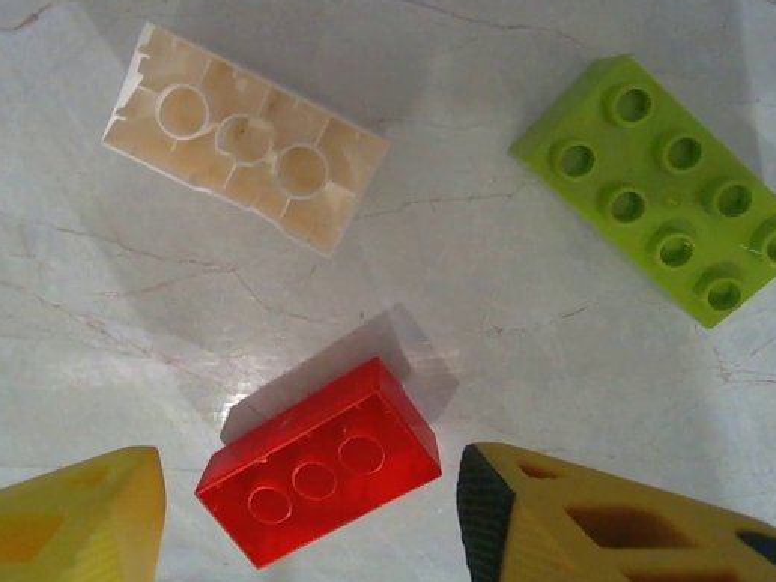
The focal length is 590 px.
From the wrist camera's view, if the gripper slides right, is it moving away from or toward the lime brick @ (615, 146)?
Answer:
toward
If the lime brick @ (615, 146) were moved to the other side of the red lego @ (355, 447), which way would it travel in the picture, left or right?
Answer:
left
